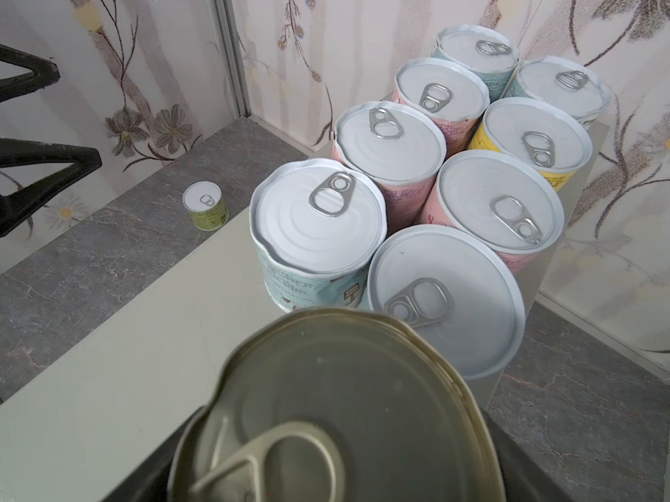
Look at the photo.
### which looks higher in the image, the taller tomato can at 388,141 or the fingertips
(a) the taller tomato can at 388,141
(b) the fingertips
(a)

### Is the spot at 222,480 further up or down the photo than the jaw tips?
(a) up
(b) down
(b)

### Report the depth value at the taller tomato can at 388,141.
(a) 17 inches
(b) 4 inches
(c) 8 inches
(c)

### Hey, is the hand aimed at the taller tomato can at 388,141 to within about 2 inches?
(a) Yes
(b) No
(b)

